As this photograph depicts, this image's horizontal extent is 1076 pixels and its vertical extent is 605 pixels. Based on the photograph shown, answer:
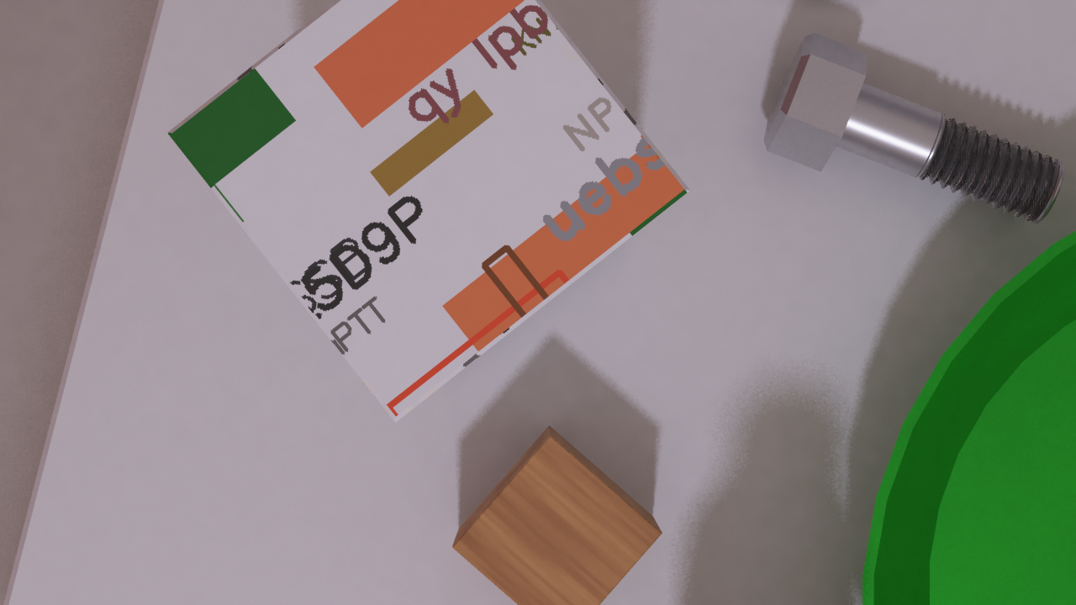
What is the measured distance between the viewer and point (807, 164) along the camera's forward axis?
0.500 m

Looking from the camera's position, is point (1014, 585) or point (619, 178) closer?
point (619, 178)

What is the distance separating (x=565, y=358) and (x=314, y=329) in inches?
2.89

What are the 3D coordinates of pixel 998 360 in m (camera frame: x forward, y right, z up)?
(0.497, 0.129, -0.016)

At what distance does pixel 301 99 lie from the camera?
32.3cm

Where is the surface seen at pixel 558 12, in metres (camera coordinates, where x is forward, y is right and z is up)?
(0.517, 0.006, 0.085)

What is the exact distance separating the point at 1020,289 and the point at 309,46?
0.757ft

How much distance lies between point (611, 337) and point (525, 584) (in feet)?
0.265

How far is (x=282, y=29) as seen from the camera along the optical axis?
0.517 metres

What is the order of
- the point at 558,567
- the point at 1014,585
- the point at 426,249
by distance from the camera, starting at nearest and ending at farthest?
the point at 426,249 → the point at 558,567 → the point at 1014,585

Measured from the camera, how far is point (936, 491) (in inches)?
19.92

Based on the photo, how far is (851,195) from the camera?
1.695 feet

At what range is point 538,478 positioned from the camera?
0.476 meters

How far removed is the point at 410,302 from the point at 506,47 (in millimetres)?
50

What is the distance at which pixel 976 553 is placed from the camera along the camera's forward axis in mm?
512

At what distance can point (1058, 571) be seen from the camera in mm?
512

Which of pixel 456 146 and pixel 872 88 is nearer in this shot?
pixel 456 146
